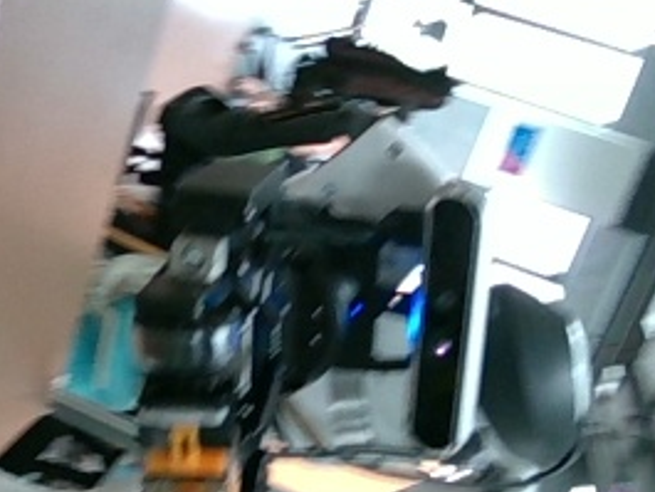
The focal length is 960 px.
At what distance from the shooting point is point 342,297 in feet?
1.376

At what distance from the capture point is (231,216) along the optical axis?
0.332 m

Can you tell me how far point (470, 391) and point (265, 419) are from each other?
0.106m

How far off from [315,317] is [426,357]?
54mm

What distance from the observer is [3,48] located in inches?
42.50

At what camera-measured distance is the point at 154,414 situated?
0.312 m

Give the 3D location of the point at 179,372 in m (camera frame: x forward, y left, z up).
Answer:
(0.312, 0.049, -0.042)

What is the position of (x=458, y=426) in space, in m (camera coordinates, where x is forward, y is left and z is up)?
(0.434, -0.055, -0.079)

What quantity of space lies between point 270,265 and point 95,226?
1.331m

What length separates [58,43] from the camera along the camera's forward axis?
4.029ft

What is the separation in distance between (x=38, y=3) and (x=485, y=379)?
2.765 ft

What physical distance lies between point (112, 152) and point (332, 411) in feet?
3.985

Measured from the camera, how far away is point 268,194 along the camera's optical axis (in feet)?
1.171

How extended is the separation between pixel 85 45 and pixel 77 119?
120 millimetres

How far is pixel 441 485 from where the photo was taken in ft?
2.321

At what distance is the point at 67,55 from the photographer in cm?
127.8

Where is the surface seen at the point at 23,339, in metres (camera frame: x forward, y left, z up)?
(1.497, 0.491, -0.153)

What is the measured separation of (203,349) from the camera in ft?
1.021
